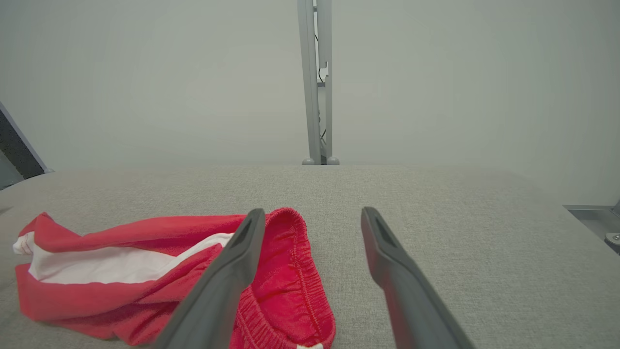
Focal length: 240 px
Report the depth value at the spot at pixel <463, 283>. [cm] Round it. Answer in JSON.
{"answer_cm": 22}
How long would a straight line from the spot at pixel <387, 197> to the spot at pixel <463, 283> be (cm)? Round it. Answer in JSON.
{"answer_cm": 15}
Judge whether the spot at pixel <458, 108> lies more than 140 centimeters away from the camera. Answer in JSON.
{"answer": false}
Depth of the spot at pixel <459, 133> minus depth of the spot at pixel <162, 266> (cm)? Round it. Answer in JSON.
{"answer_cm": 46}
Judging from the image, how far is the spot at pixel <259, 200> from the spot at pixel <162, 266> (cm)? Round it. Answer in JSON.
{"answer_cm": 16}
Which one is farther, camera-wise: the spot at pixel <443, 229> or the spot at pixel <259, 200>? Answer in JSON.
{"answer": "spot at pixel <259, 200>"}
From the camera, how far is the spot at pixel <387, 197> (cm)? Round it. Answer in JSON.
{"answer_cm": 34}
